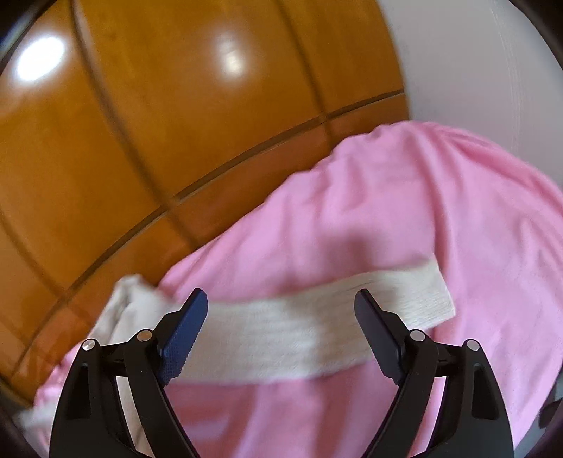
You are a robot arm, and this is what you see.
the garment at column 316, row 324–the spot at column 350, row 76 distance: 561 mm
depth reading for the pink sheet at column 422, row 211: 315 mm
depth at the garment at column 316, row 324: 274 mm
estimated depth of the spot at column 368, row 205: 372 mm
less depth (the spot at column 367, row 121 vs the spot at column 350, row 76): the spot at column 350, row 76
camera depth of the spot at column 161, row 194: 377 mm
